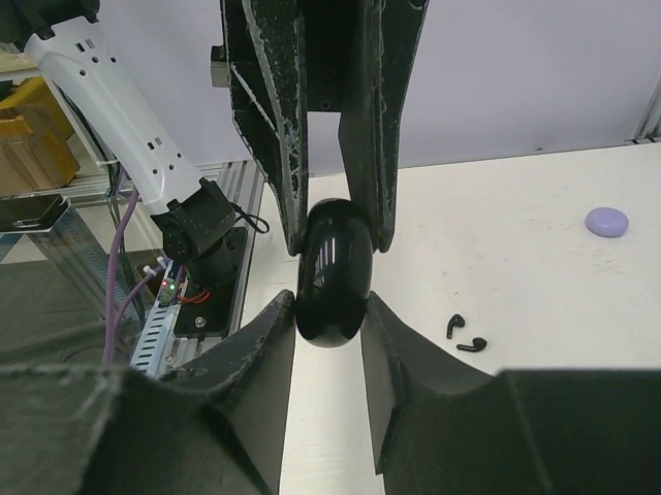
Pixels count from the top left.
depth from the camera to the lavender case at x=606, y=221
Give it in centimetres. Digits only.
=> 53.9
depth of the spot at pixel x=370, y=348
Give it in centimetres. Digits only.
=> 10.5
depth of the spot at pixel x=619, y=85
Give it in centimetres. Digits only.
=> 69.7
